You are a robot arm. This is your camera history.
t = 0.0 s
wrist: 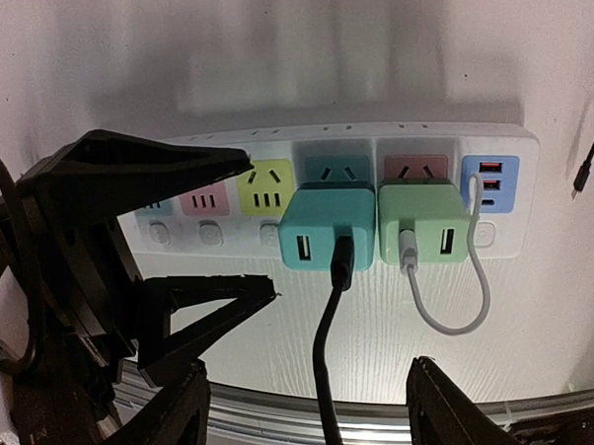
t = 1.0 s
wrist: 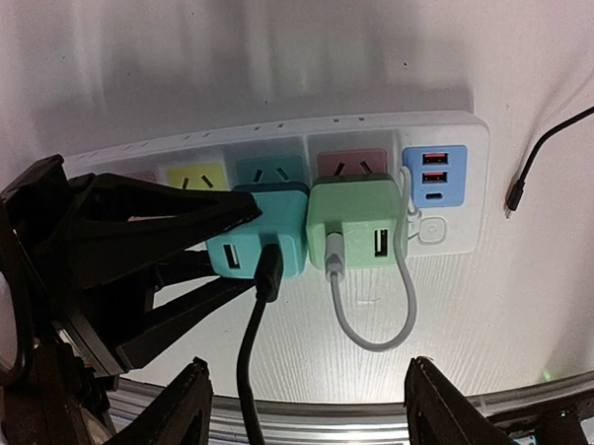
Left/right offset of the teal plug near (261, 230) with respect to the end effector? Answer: 0.017 m to the left, approximately.
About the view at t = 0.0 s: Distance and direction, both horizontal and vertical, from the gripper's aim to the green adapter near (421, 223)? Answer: Shift it 0.048 m to the right and 0.023 m up.
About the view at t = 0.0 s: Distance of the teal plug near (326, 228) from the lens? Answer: Somewhere near 0.140 m.
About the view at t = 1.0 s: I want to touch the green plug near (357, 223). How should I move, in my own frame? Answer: Head 0.020 m to the right, 0.026 m up and 0.052 m forward.
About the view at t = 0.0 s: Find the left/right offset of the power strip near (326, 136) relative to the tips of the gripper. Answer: 0.011 m to the right.
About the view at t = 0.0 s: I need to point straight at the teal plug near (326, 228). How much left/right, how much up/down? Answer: Slide 0.009 m to the right and 0.019 m up.
